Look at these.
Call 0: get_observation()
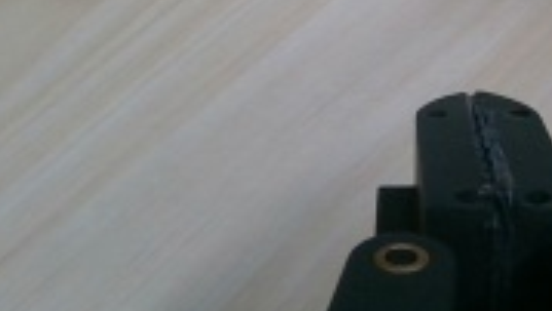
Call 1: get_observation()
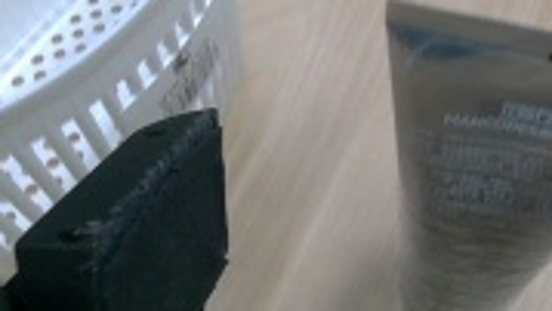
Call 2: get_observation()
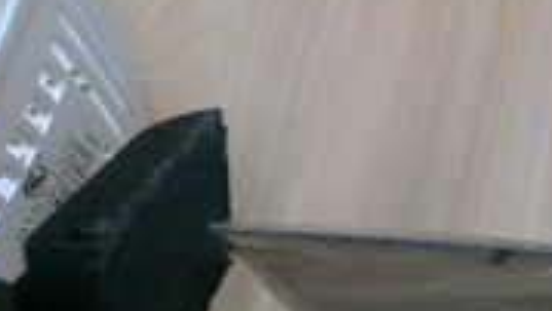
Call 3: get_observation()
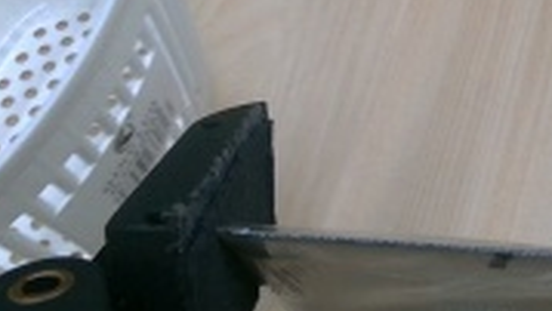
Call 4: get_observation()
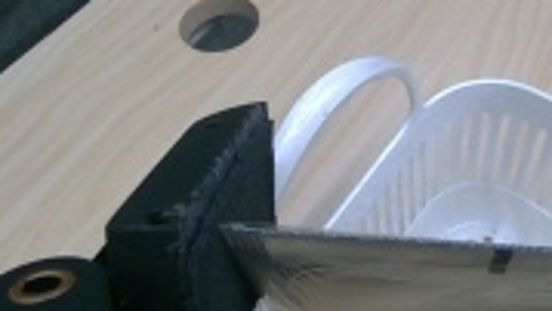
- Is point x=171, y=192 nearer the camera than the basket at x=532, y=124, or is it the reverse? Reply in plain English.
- It's point x=171, y=192.
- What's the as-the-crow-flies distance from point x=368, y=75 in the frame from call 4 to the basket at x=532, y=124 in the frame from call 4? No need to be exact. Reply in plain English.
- 4 inches or so.
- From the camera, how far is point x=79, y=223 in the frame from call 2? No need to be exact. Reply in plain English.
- Roughly 3 inches.
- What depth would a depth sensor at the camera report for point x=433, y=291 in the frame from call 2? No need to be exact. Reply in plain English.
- It's roughly 3 inches from the lens.
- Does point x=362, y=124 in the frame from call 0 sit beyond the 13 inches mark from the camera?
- no
